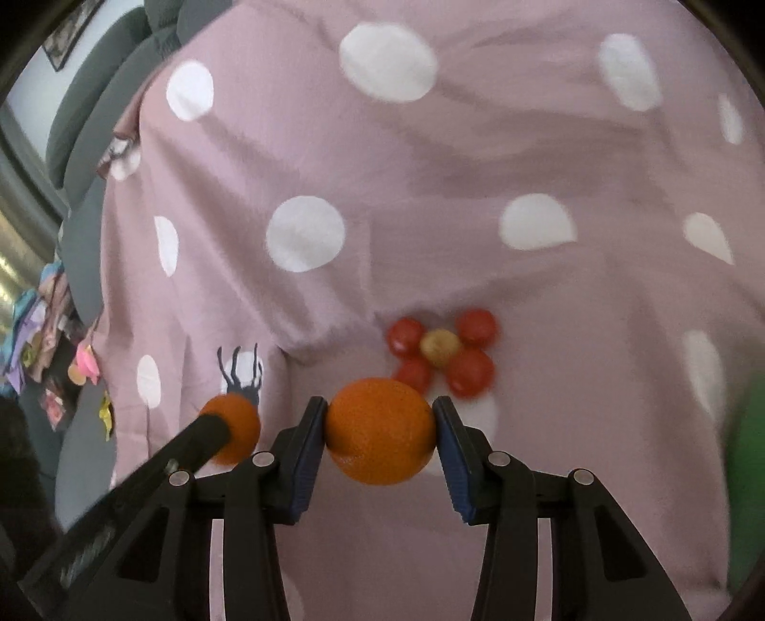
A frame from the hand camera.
How far off is the pink cloth near (x=325, y=173) from whoever took this picture (inches)?
Answer: About 8.6 in
Measure the width of the orange near (x=378, y=423) from the image. Answer in inches.
Answer: About 1.6 in
Find the real distance, not the image one, between the pink cloth near (x=325, y=173) and the orange near (x=378, y=423). Answer in inches.
Answer: About 8.1 in
Camera distance of the orange near (x=378, y=423) (inches)?
Answer: About 3.9 in
